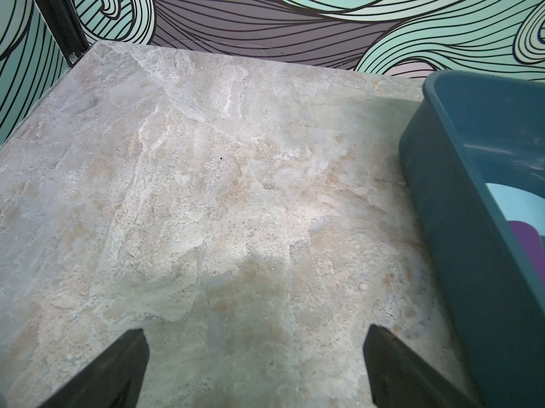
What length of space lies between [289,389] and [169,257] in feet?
0.37

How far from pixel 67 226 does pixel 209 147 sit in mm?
134

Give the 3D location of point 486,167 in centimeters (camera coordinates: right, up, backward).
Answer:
(22.7, 3.6, -26.3)

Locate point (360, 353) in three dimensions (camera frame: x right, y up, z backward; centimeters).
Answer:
(5.6, -9.0, -15.1)

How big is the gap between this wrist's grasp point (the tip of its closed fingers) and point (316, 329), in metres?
0.07

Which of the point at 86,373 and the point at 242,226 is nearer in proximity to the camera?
the point at 86,373

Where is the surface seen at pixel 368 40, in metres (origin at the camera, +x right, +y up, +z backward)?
(0.148, 0.239, -0.373)

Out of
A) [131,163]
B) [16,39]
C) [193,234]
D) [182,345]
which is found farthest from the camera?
[16,39]

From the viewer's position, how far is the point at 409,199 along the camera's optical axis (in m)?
0.23

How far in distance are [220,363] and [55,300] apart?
11.5 centimetres

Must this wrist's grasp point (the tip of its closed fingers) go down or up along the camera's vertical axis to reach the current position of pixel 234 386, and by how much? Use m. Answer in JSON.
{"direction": "down", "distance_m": 0.048}

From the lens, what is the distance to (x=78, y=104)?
238 millimetres

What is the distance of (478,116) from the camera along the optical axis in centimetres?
26.4

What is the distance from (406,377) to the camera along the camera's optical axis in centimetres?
7.3

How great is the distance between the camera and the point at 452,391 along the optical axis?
0.07 metres

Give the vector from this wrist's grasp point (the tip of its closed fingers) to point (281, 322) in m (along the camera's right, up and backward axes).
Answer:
(0.013, -0.023, -0.059)

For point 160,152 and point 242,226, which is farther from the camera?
point 160,152

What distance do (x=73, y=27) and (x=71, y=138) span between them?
276 millimetres

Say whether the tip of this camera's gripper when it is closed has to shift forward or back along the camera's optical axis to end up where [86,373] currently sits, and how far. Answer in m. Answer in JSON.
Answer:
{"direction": "back", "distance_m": 0.030}

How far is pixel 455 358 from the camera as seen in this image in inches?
6.24

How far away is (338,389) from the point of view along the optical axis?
0.14 meters

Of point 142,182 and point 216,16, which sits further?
point 216,16

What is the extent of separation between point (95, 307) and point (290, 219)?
5.96 inches

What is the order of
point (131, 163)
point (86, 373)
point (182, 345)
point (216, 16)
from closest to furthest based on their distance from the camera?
point (86, 373), point (182, 345), point (131, 163), point (216, 16)

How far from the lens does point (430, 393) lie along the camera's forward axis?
64 millimetres

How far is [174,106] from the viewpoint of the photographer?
25.7cm

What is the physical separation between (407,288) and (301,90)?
0.814 ft
